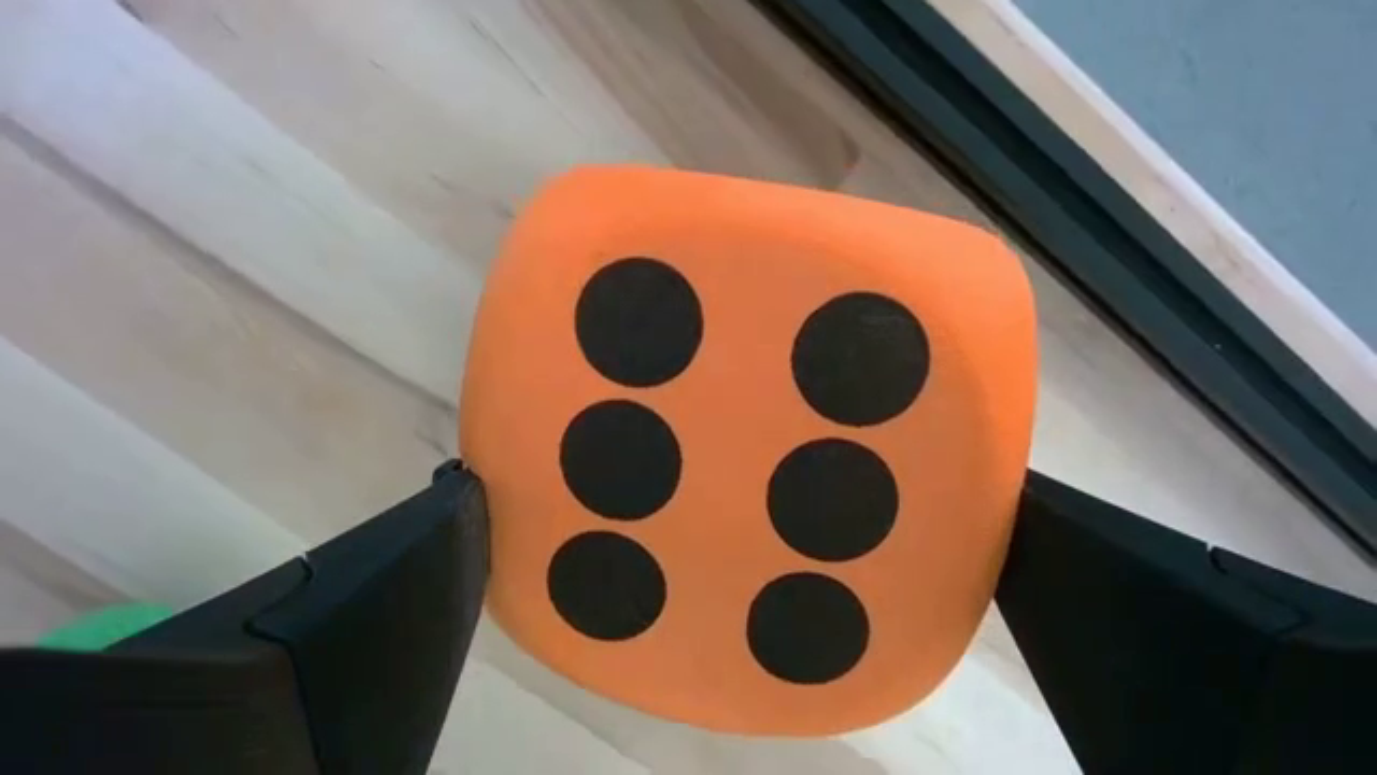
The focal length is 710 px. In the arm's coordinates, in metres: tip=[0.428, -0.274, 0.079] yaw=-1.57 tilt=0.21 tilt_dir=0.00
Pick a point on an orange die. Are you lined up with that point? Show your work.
Orange die: at (754, 375)
Spot straight below the gripper: (749, 507)
Offset right in the picture ≈ -0.001 m
Offset up in the picture ≈ 0.022 m
Picture right, in the arm's axes = (cos(yaw), sin(yaw)) = (cos(-1.57), sin(-1.57)) = (0.001, -1.000)
Picture up, in the arm's axes = (-sin(yaw), cos(yaw)) = (1.000, 0.001)
Move = offset right × picture right + offset up × picture up = -0.001 × (0.001, -1.000) + 0.022 × (1.000, 0.001) = (0.022, 0.001) m
New position = tip + move = (0.428, -0.274) + (0.022, 0.001) = (0.450, -0.273) m
Distance to move = √(0.022² + 0.001²) = 0.022 m
Lined up (within 0.02 m)? 0.022 ≥ 0.02, so no
